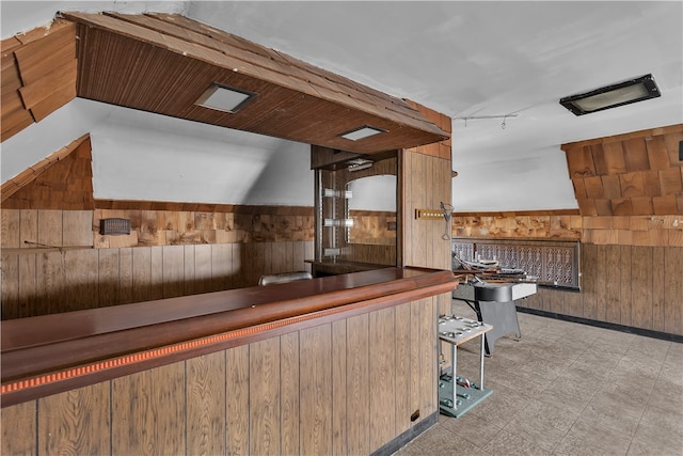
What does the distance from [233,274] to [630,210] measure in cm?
465

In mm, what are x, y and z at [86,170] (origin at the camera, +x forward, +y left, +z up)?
(2447, 1817, 411)

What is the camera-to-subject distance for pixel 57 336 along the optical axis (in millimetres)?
967

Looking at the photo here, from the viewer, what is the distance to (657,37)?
5.72ft

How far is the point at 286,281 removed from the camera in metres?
2.57

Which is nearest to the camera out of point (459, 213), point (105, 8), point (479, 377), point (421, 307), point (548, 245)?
point (105, 8)

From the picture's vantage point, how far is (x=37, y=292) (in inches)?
98.6

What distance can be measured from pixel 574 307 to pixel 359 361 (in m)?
4.18

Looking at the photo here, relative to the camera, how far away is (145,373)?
1194 millimetres

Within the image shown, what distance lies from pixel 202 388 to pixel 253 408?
27cm

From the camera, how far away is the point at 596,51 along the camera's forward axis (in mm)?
1875

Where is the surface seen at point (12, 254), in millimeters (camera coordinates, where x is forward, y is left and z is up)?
(2359, 2266, -184)

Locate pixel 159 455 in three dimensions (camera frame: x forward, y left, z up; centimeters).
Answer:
(123, 65, -82)

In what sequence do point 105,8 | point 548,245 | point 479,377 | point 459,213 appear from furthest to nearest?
point 459,213 > point 548,245 > point 479,377 > point 105,8

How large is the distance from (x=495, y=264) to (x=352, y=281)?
2.84 metres

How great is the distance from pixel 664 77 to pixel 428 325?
2193mm

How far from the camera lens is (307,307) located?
1.52 meters

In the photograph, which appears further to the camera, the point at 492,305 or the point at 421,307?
the point at 492,305

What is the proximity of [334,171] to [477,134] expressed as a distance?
1.54 metres

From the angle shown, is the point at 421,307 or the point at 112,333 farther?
the point at 421,307

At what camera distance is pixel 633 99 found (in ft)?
8.23

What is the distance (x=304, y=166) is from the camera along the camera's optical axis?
3516 mm
